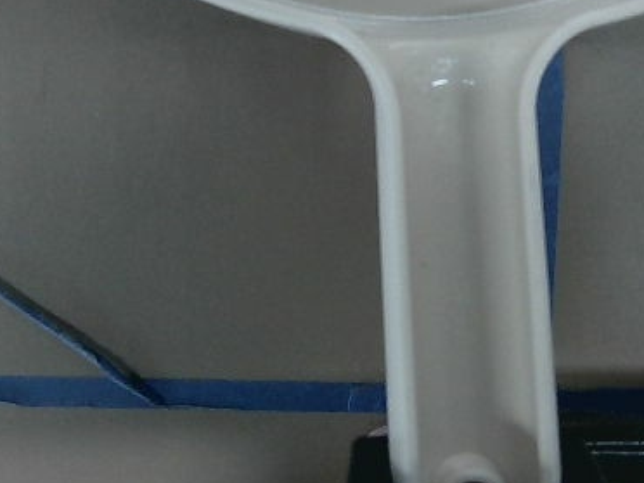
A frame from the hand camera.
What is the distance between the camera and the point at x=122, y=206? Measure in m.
Roughly 0.253 m.
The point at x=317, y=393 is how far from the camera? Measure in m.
I'd say 0.257 m.
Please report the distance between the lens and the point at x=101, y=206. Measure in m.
0.254 m or so.
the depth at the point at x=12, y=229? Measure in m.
Maybe 0.256 m.
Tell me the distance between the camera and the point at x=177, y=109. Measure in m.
Estimated at 0.248 m.
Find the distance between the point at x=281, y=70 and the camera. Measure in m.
Looks like 0.244 m.
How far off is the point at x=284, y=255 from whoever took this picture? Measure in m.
That's 0.252 m.
